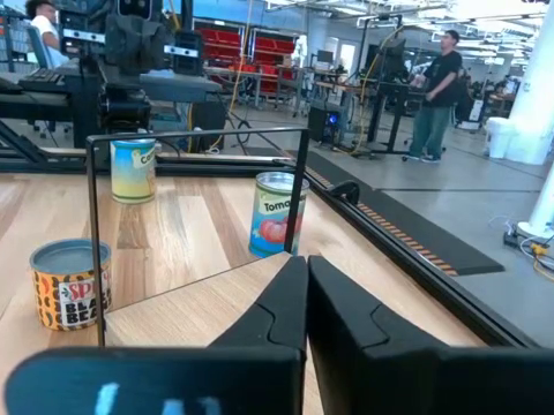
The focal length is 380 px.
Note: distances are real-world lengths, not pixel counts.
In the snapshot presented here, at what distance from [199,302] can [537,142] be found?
5.694 m

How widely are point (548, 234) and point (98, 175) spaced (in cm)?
359.7

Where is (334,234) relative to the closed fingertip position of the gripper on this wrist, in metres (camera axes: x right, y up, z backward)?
(0.078, -0.022, -0.462)

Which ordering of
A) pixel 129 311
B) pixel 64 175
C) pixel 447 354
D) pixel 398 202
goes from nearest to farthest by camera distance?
pixel 447 354
pixel 129 311
pixel 64 175
pixel 398 202

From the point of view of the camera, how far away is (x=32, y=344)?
293 millimetres

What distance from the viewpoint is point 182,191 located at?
26.03 inches

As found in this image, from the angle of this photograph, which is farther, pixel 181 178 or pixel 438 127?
pixel 438 127

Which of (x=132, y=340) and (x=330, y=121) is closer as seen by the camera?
(x=132, y=340)

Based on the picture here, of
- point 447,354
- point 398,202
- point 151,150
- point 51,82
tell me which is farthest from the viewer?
point 398,202

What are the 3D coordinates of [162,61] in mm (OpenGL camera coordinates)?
(-160, 203, -516)

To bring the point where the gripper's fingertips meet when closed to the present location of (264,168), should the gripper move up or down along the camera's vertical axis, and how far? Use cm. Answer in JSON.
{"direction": "up", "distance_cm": 10.2}

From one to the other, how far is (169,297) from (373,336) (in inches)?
10.27

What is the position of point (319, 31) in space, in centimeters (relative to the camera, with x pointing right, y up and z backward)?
(54.7, 230.0, -490.5)

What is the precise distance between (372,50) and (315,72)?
2.544ft

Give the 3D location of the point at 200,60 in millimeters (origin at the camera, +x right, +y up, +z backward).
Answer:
(-115, 220, -558)

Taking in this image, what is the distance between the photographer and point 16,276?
1.220 feet

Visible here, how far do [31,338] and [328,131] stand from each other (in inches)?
198.35

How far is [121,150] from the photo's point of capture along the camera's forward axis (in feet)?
1.761

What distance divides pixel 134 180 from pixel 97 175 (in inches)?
6.47

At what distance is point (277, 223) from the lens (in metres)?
0.465

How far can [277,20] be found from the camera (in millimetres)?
4791

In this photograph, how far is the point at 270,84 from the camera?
4.913 metres

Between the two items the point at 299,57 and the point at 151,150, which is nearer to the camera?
the point at 151,150

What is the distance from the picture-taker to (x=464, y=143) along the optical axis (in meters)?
5.633

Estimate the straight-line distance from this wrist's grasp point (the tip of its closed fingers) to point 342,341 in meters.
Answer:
0.042

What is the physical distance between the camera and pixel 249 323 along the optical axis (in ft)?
0.214

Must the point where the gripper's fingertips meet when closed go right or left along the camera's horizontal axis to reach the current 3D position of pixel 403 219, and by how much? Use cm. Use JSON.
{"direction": "right", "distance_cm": 104.9}
